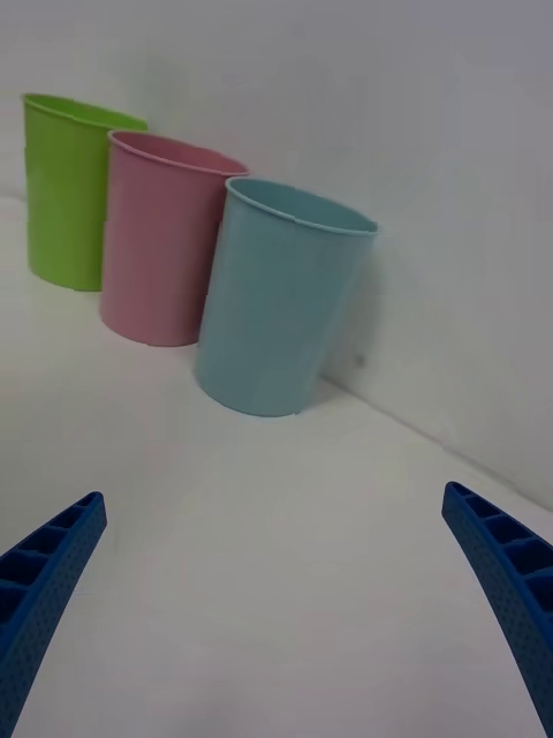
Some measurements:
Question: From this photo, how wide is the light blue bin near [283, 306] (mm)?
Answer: 147 mm.

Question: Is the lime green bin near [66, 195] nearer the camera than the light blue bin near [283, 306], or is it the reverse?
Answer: The light blue bin.

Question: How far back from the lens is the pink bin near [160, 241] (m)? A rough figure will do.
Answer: 0.50 m.

